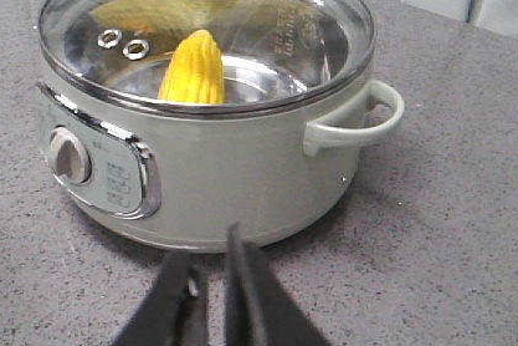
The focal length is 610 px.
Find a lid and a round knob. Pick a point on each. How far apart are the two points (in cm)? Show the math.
Lid: pixel (307, 5), depth ~ 48.4 cm
Round knob: pixel (70, 158), depth ~ 39.0 cm
Offset across the image ~ 20.3 cm
Depth offset = 48.4 - 39.0 = 9.4 cm
Total distance = sqrt(offset across the image**2 + depth offset**2) = sqrt(20.3**2 + 9.4**2) = 22.4 cm
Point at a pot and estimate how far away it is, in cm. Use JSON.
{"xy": [169, 173], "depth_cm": 36.8}
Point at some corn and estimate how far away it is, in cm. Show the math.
Position in the image: (194, 76)
Edge pixels: (168, 67), (221, 67)
Size in pixels = 221 - 168 = 53 px
Physical size ~ 4.2 cm
Depth = focal length * physical size / size in pixels = 610 * 4.2 / 53 = 48.3 cm
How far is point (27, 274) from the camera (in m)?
0.425
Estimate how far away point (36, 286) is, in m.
0.416
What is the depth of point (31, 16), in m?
0.729
